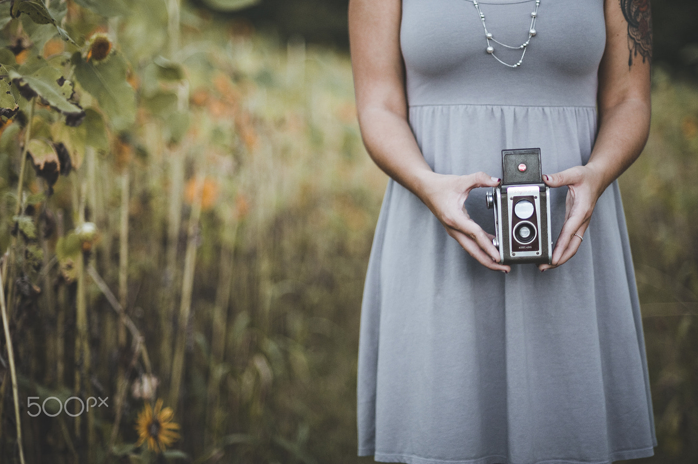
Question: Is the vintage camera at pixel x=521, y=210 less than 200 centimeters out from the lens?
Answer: Yes.

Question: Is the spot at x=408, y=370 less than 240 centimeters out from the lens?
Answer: Yes.

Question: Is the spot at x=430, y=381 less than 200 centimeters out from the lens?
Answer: Yes.

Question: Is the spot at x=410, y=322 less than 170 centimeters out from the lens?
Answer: Yes.

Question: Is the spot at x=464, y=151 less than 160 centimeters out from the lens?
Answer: Yes.

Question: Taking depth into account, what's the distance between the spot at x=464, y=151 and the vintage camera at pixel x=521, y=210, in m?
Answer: 0.197 meters.

